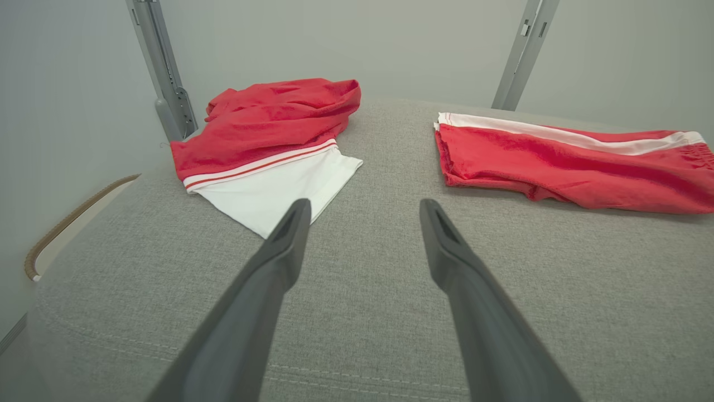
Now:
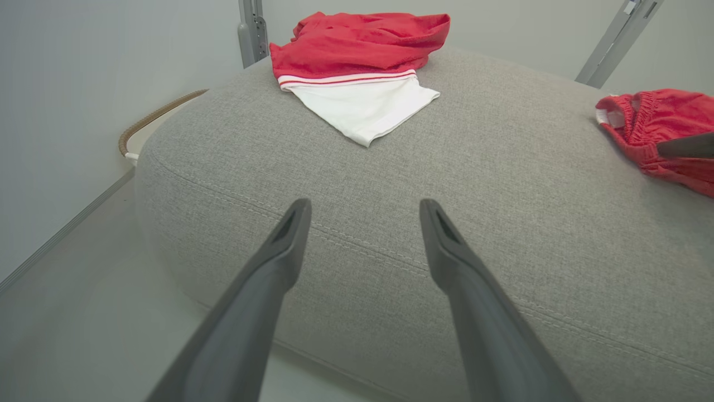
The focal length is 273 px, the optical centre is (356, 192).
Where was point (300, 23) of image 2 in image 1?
[210, 104]
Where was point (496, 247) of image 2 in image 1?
[446, 337]
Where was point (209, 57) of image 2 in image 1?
[127, 141]
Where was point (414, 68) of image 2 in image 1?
[333, 137]
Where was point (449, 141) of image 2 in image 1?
[378, 216]
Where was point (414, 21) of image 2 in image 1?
[326, 88]
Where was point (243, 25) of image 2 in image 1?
[160, 101]
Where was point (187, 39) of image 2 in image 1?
[96, 129]
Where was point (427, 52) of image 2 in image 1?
[346, 116]
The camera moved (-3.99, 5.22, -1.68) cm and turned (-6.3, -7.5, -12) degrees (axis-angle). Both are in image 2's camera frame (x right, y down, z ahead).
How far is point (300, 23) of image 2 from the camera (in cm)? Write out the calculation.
Same point in image 1: (210, 104)
Lens distortion: small
With the camera's turn undone = (210, 104) rotated by (6.3, 7.5, 12) degrees = (271, 51)
Disparity in x = 271 − 300 = -29 px
Pixels from centre = 271 − 356 = -85 px
Depth = (focal length × move right − pixels from centre × move ahead) ÷ disparity = (273 × (-3.99) − (-85) × (-1.68)) ÷ (-29) = (-1089.27 − 142.8) ÷ (-29) = -1232.07 ÷ (-29) = 42.5 cm
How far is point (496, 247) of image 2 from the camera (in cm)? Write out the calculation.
Same point in image 1: (446, 337)
Lens distortion: small
With the camera's turn undone = (446, 337) rotated by (6.3, 7.5, 12) degrees = (452, 325)
Disparity in y = 325 − 247 = 78 px
Pixels from centre = 325 − 192 = 133 px
Depth = (focal length × move down − pixels from centre × move ahead) ÷ disparity = (273 × 5.22 − 133 × (-1.68)) ÷ 78 = (1425.06 − (-223.44)) ÷ 78 = 1648.5 ÷ 78 = 21.1 cm
